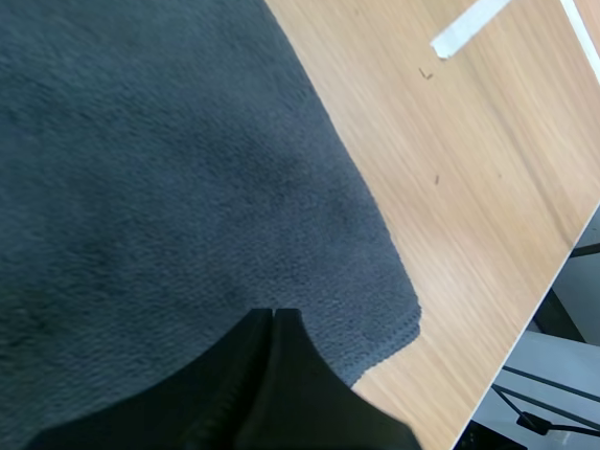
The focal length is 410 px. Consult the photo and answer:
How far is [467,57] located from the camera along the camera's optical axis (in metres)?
0.214

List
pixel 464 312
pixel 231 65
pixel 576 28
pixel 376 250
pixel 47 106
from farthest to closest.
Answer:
pixel 576 28
pixel 464 312
pixel 376 250
pixel 231 65
pixel 47 106

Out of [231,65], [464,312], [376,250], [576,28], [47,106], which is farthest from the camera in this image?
[576,28]

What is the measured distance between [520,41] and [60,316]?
0.872 ft

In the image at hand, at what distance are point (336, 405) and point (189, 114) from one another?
0.382ft

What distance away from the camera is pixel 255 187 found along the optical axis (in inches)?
6.13

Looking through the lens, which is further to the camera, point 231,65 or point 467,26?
point 467,26

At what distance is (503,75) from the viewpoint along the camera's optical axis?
0.736 feet

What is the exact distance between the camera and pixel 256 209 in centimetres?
15.6

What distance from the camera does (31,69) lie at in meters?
0.128

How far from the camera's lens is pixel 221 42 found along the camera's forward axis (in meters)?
0.154

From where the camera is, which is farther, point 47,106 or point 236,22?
point 236,22

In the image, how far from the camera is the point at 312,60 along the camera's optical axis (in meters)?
0.177

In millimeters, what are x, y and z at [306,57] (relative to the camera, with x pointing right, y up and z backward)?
(3, 73, -176)

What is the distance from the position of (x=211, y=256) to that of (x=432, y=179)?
0.380 ft

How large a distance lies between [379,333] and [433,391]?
48mm

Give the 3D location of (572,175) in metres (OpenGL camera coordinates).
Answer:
(0.171, 0.031, -0.246)

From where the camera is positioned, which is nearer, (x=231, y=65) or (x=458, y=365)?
(x=231, y=65)

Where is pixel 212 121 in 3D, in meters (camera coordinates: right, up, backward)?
(-0.032, 0.038, -0.150)

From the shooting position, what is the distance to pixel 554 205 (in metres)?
0.236

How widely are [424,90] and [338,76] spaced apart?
0.163 feet

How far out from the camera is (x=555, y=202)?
23.7 cm

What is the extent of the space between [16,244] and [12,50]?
0.059 m
